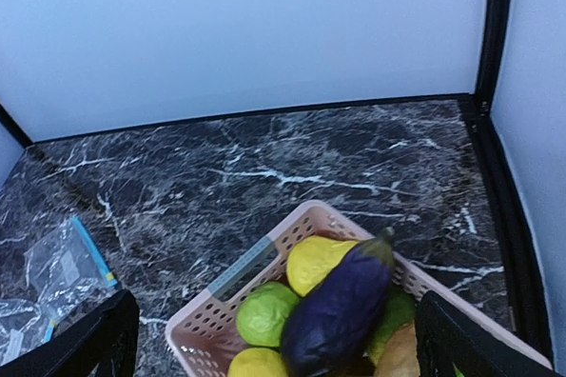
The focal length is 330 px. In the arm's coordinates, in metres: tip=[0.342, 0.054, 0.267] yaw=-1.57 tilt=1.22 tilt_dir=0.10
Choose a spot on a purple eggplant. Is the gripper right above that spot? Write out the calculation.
Purple eggplant: at (328, 328)
Going straight down, the gripper lands at: (332, 364)
Offset right in the picture ≈ 0.000 m
Offset up in the picture ≈ 0.028 m
Picture right, in the arm's axes = (cos(yaw), sin(yaw)) = (cos(-1.57), sin(-1.57)) = (0.001, -1.000)
Picture up, in the arm's axes = (-sin(yaw), cos(yaw)) = (1.000, 0.001)
Move = offset right * picture right + offset up * picture up = 0.000 * (0.001, -1.000) + 0.028 * (1.000, 0.001) = (0.028, 0.000) m
Target = tip + move = (0.342, 0.054) + (0.028, 0.000) = (0.370, 0.054) m
Length of the move = sqrt(0.028^2 + 0.000^2) = 0.028 m
Lined up (within 0.02 m)? 0.028 >= 0.02, so no
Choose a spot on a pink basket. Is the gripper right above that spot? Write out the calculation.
Pink basket: at (204, 339)
Going straight down, the gripper lands at: (332, 364)
Offset right in the picture ≈ -0.142 m
Offset up in the picture ≈ 0.036 m
Picture right, in the arm's axes = (cos(yaw), sin(yaw)) = (cos(-1.57), sin(-1.57)) = (0.001, -1.000)
Picture up, in the arm's axes = (-sin(yaw), cos(yaw)) = (1.000, 0.001)
Move = offset right * picture right + offset up * picture up = -0.142 * (0.001, -1.000) + 0.036 * (1.000, 0.001) = (0.036, 0.142) m
Target = tip + move = (0.342, 0.054) + (0.036, 0.142) = (0.378, 0.196) m
Length of the move = sqrt(0.036^2 + 0.142^2) = 0.146 m
Lined up (within 0.02 m)? 0.146 >= 0.02, so no
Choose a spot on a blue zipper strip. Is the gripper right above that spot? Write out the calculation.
Blue zipper strip: at (110, 281)
Going straight down, the gripper lands at: (332, 364)
Offset right in the picture ≈ -0.317 m
Offset up in the picture ≈ 0.115 m
Picture right, in the arm's axes = (cos(yaw), sin(yaw)) = (cos(-1.57), sin(-1.57)) = (0.001, -1.000)
Picture up, in the arm's axes = (-sin(yaw), cos(yaw)) = (1.000, 0.001)
Move = offset right * picture right + offset up * picture up = -0.317 * (0.001, -1.000) + 0.115 * (1.000, 0.001) = (0.115, 0.317) m
Target = tip + move = (0.342, 0.054) + (0.115, 0.317) = (0.457, 0.371) m
Length of the move = sqrt(0.115^2 + 0.317^2) = 0.337 m
Lined up (within 0.02 m)? 0.337 >= 0.02, so no
